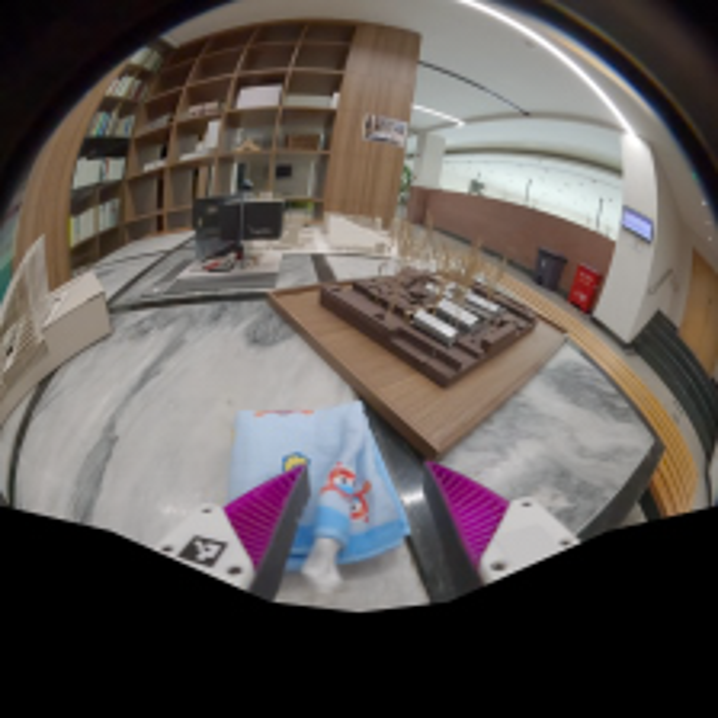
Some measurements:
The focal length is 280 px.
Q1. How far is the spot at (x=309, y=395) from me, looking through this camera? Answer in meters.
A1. 0.323 m

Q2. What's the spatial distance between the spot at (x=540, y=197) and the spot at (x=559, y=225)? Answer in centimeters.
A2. 148.1 cm

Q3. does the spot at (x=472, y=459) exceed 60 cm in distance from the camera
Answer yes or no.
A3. no

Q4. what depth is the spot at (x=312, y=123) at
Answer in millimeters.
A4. 2221 mm

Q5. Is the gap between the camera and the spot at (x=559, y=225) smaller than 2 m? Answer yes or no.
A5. no

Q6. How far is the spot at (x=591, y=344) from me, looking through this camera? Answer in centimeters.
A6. 80.2 cm

